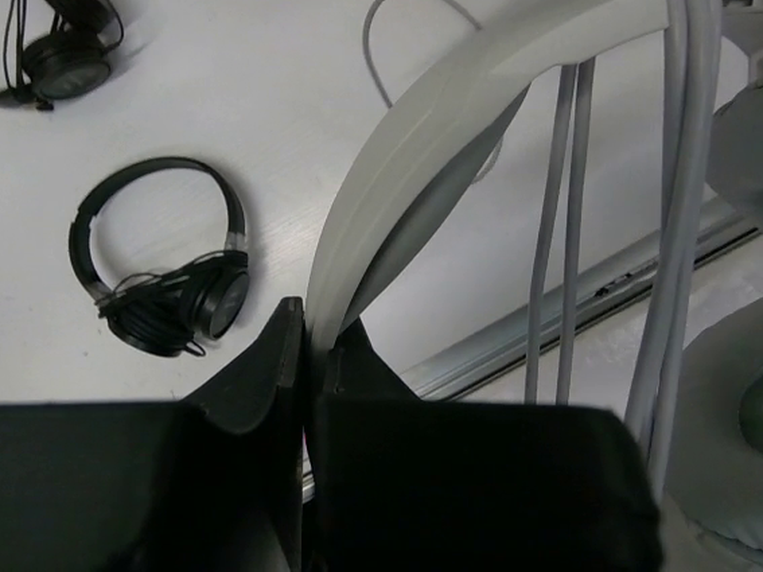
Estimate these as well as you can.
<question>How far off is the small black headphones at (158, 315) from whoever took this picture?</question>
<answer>roughly 43.0 centimeters</answer>
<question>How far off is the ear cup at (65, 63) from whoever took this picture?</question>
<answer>roughly 43.0 centimeters</answer>
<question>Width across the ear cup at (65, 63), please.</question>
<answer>roughly 6.3 centimeters</answer>
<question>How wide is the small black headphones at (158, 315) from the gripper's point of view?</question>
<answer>roughly 15.3 centimeters</answer>
